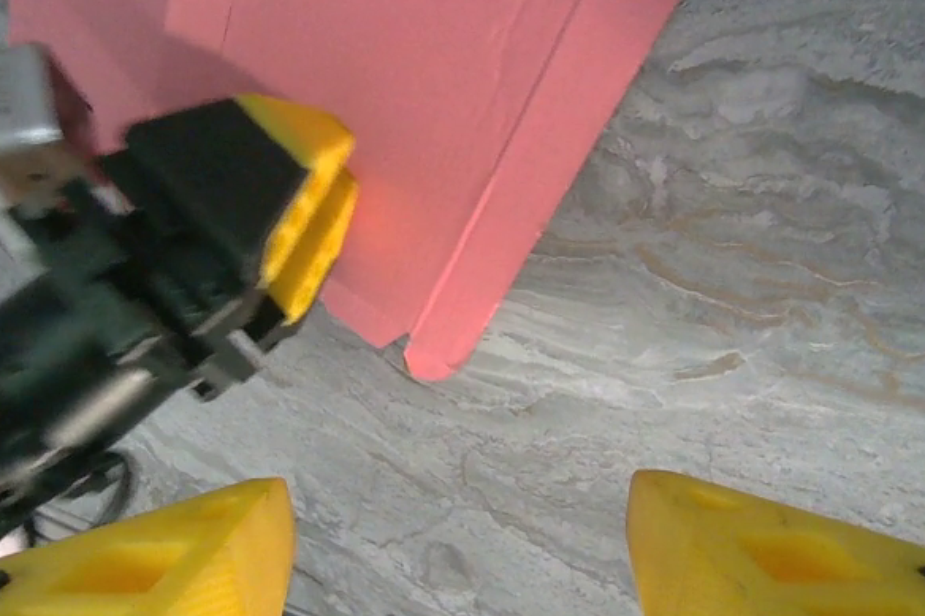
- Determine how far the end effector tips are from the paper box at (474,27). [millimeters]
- approx 173 millimeters
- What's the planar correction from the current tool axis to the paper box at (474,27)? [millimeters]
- right: 7 millimeters; up: 56 millimeters
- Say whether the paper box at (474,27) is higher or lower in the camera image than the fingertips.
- higher
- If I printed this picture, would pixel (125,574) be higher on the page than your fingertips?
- no
